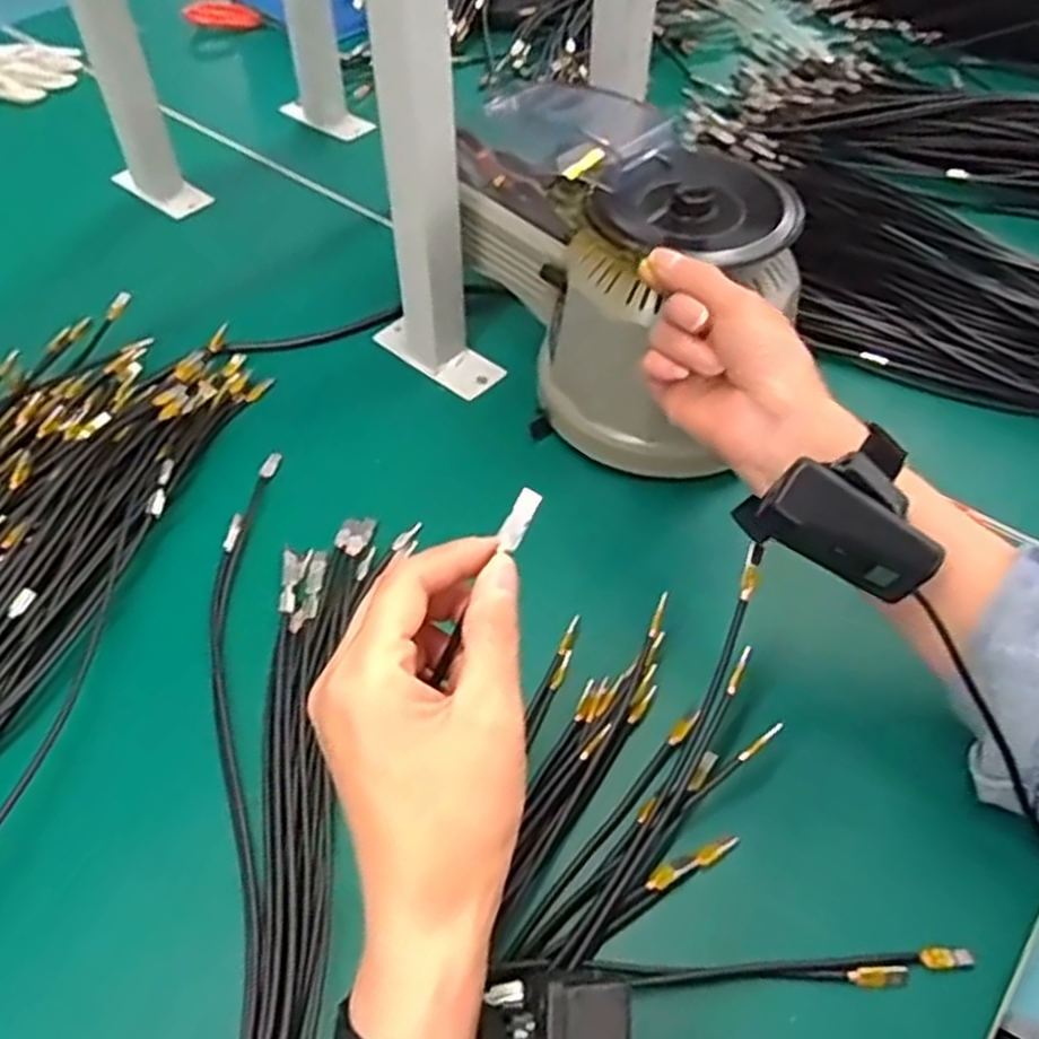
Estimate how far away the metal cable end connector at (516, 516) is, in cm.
29.2
